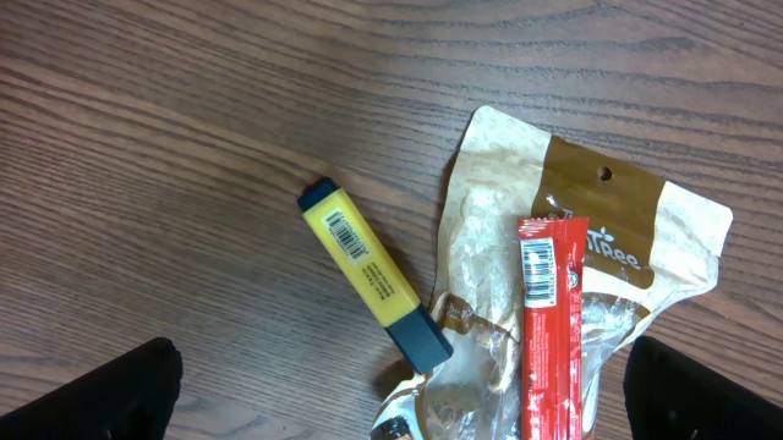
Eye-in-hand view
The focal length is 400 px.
Q1. If the barcode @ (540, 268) were nudged toward the picture's centre line, which way would it travel, right or left?
(A) right
(B) left
A1. (B) left

Q2. Should the camera pan left to bring the snack pouch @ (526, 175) to the centre of the shot?
(A) yes
(B) no
A2. (B) no

Q3. To get the barcode out of the picture by the shortest sideways route, do I slide it right or left?
(A) right
(B) left
A3. (A) right

